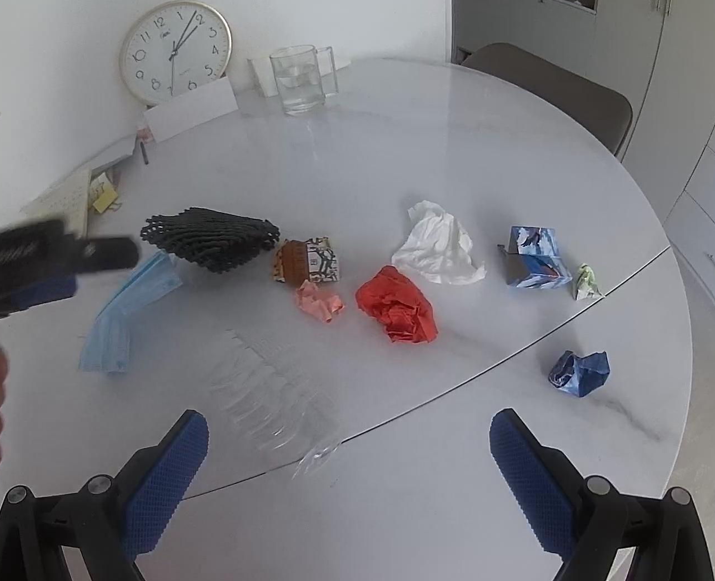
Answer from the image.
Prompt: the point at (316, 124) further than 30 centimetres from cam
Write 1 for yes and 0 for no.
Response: 1

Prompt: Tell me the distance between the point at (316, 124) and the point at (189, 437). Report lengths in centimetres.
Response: 55.1 centimetres

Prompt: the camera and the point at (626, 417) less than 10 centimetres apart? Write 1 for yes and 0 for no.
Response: 0

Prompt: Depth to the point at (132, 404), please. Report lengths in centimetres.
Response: 27.2 centimetres

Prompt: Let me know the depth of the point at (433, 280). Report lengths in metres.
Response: 0.318 metres

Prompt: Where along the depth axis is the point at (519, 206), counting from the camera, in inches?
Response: 15.0 inches

